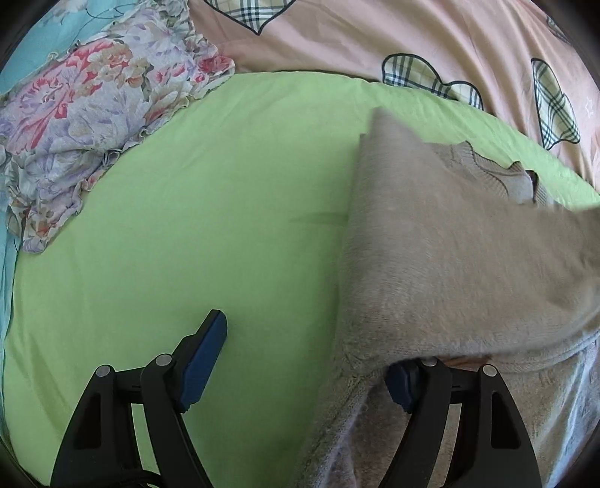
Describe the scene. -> A grayish-brown knit garment lies on a bright green cloth, with part of it lifted near a black gripper finger. Pink fabric with checked heart shapes is at the top, and ruffled floral and light blue fabric is at the upper left. Two black gripper fingers with dark blue pads reach in from the bottom.
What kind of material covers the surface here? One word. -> Fabric
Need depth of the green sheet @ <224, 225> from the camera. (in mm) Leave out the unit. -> 163
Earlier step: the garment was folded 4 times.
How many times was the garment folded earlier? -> The garment was folded 4 times.
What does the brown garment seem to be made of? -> It seems to be made of a soft, fuzzy knit.
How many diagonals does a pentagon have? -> A pentagon has five diagonals.
